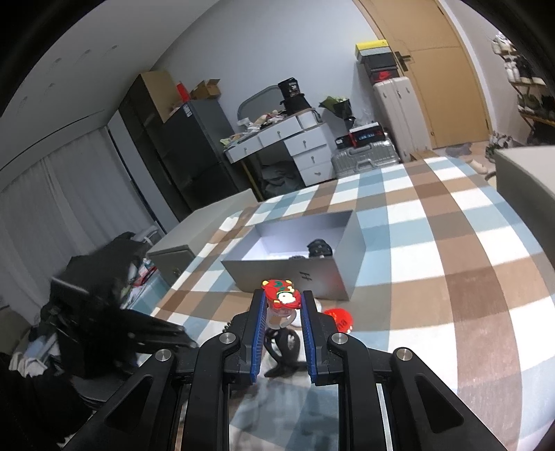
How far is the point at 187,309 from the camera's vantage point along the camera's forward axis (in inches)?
14.09

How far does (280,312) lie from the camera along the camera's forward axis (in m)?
0.116

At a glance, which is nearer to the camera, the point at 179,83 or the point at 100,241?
the point at 179,83

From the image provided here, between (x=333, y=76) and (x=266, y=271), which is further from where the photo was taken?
(x=333, y=76)

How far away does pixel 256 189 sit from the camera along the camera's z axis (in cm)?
221.9

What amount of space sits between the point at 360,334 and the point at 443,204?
0.835ft

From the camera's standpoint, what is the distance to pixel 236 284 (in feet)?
1.175

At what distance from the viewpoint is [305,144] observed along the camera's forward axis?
163.9cm

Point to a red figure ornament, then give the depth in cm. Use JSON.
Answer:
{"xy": [283, 295], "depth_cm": 11.9}

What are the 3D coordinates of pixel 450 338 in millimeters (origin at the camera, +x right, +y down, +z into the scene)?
(143, 83, 127)

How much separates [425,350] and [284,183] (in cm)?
203.4

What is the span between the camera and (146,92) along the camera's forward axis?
5.588ft

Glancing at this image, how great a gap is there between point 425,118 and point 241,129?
196.9 cm

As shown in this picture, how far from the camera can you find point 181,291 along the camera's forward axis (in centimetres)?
43.0

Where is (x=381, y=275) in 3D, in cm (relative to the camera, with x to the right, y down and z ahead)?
(11.5, 4.1, 23.2)

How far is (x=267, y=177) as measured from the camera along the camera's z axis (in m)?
2.104

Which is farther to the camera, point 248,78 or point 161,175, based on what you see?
point 161,175

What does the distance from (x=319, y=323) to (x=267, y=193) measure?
7.004 ft
